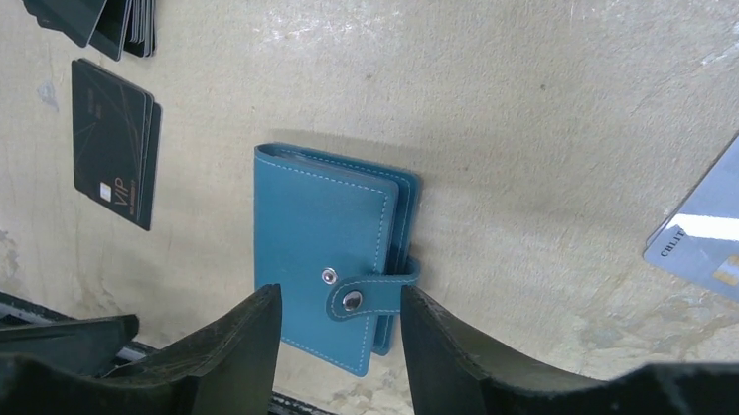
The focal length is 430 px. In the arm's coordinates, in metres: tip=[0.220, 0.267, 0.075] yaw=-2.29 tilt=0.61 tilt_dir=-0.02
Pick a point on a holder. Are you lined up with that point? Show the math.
Holder: at (318, 226)
Spot straight below the gripper: (381, 250)
Offset right in the picture ≈ -0.030 m
Offset up in the picture ≈ 0.006 m
Picture right, in the arm's axes = (cos(yaw), sin(yaw)) = (cos(-2.29), sin(-2.29)) = (-0.659, -0.752)
Picture up, in the arm's axes = (-sin(yaw), cos(yaw)) = (0.752, -0.659)
Move = offset right × picture right + offset up × picture up = -0.030 × (-0.659, -0.752) + 0.006 × (0.752, -0.659) = (0.024, 0.019) m
Goal = tip + move = (0.220, 0.267) + (0.024, 0.019) = (0.244, 0.286) m
Length of the move = √(0.024² + 0.019²) = 0.031 m
Lined up (within 0.02 m)? 0.031 ≥ 0.02, so no
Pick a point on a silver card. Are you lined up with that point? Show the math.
Silver card: at (710, 236)
Spot straight below the gripper: (381, 250)
Offset right in the picture ≈ 0.118 m
Offset up in the picture ≈ 0.017 m
Picture right, in the arm's axes = (cos(yaw), sin(yaw)) = (cos(-2.29), sin(-2.29)) = (-0.659, -0.752)
Picture up, in the arm's axes = (-sin(yaw), cos(yaw)) = (0.752, -0.659)
Move = offset right × picture right + offset up × picture up = 0.118 × (-0.659, -0.752) + 0.017 × (0.752, -0.659) = (-0.065, -0.100) m
Goal = tip + move = (0.220, 0.267) + (-0.065, -0.100) = (0.155, 0.167) m
Length of the move = √((-0.065)² + (-0.100)²) = 0.119 m
Lined up (within 0.02 m)? 0.119 ≥ 0.02, so no
